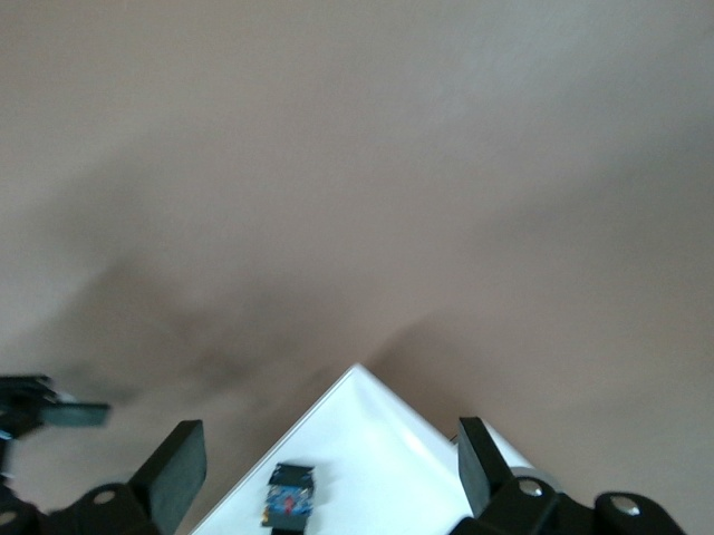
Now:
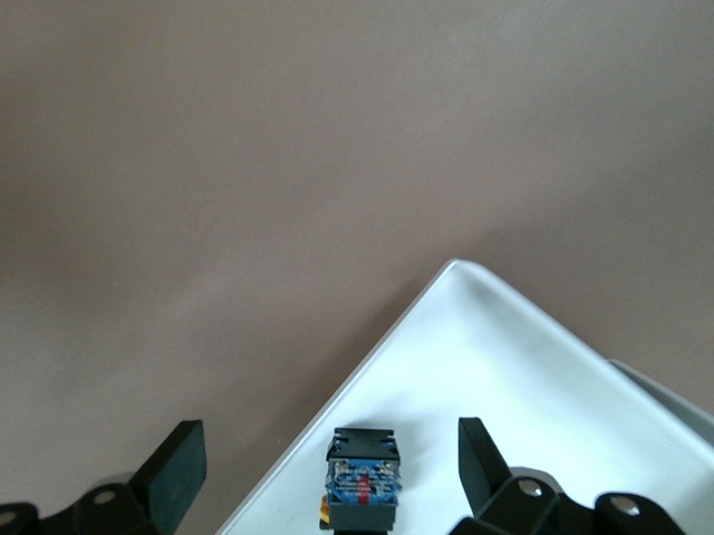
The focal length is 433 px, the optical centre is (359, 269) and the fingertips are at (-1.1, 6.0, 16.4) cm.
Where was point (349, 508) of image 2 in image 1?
[280, 515]
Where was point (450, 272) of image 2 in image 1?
[350, 375]
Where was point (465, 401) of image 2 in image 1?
[359, 453]
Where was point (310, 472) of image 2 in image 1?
[258, 490]
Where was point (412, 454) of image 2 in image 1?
[325, 482]
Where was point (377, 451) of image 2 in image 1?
[299, 481]
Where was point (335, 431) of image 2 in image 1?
[276, 465]
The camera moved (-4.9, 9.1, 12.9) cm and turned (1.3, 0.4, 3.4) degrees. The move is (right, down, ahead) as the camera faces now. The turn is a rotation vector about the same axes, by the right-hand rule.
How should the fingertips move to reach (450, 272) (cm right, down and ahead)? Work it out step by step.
Match in image 1: (350, 375)
Lens distortion: small
Corrected for the turn = (350, 375) rotated by (-1.3, -0.4, -3.4) degrees = (354, 386)
Shift in y = 386 − 272 = 114 px
Pixels from centre = 386 − 269 = 117 px
Depth = (focal length × move down − pixels from centre × move ahead) / shift = (433 × 9.1 − 117 × 12.9) / 114 = (3940.3 − 1509.3) / 114 = 2431 / 114 = 21.3 cm
Right of the camera = (x − centre x) × depth / focal length = (450 − 359) × 21.3 / 433 = 4.5 cm
Down from the camera = (y − centre y) × depth / focal length = (272 − 269) × 21.3 / 433 = 0.1 cm
From the fingertips = (right, down, depth) − fingertips = (4.5, 0.1, 21.3) − (-1.1, 6.0, 16.4) = (5.6, -5.9, 4.9) cm
Between the fingers? no
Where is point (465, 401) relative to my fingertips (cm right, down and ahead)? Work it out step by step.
Match in image 1: (359, 453)
Lens distortion: small
Corrected for the turn = (359, 453) rotated by (-1.3, -0.4, -3.4) degrees = (367, 464)
Shift in x = 367 − 465 = -98 px
Pixels from centre = 367 − 359 = 8 px
Depth = (focal length × move right − pixels from centre × move ahead) / shift = (433 × (-4.9) − 8 × 12.9) / (-98) = (-2121.7 − 103.2) / (-98) = -2224.9 / (-98) = 22.7 cm
Right of the camera = (x − centre x) × depth / focal length = (465 − 359) × 22.7 / 433 = 5.6 cm
Down from the camera = (y − centre y) × depth / focal length = (401 − 269) × 22.7 / 433 = 6.9 cm
From the fingertips = (right, down, depth) − fingertips = (5.6, 6.9, 22.7) − (-1.1, 6.0, 16.4) = (6.7, 0.9, 6.3) cm
Between the fingers? no
